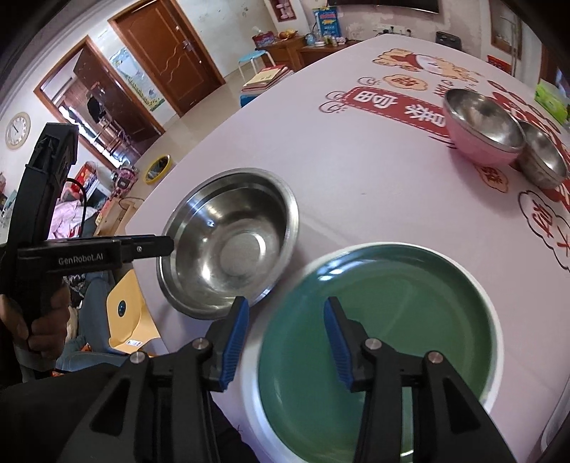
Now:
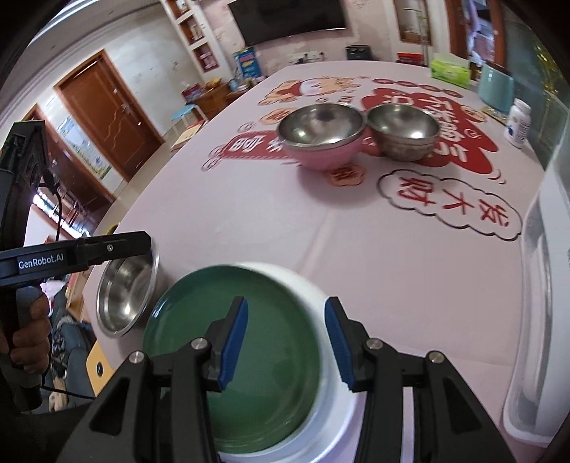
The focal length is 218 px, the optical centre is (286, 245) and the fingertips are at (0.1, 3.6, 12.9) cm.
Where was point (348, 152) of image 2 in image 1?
[510, 160]
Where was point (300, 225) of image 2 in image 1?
[463, 218]
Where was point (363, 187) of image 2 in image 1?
[508, 197]
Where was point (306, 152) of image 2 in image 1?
[482, 143]
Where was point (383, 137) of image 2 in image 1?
[532, 157]
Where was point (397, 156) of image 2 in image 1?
[533, 178]
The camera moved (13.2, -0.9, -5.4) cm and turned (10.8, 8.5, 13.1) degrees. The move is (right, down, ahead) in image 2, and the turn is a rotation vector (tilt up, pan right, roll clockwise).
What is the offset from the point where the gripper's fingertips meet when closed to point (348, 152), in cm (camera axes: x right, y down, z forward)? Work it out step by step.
Same point in image 1: (510, 160)
Lens distortion: too large to triangulate
Depth by eye ≈ 23.9 cm
Right of the camera ≈ 7.5 cm
Down from the camera ≈ -11.3 cm
From the fingertips = (right, down, depth) - fingertips = (7.5, -11.3, 23.9) - (0.1, 3.6, 12.9) = (7.4, -14.9, 11.0) cm
Is that point where the fingertips would close? no
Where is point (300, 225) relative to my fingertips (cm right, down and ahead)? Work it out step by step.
Same point in image 1: (463, 218)
Lens distortion: too large to triangulate
Depth by eye ≈ 25.4 cm
Right of the camera = (x - centre x) · depth / focal length = (300 - 286) · 25.4 / 218 = 1.6 cm
Down from the camera = (y - centre y) · depth / focal length = (225 - 245) · 25.4 / 218 = -2.3 cm
From the fingertips = (right, down, depth) - fingertips = (1.6, -2.3, 25.4) - (0.1, 3.6, 12.9) = (1.5, -5.9, 12.5) cm
Is that point where the fingertips would close? no
